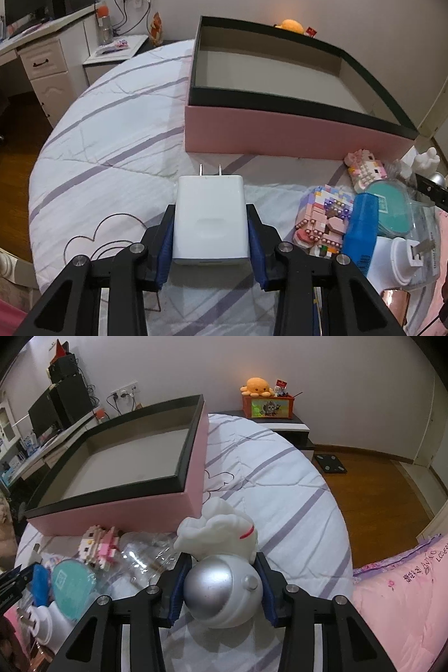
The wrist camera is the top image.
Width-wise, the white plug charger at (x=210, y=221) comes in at 38 millimeters.
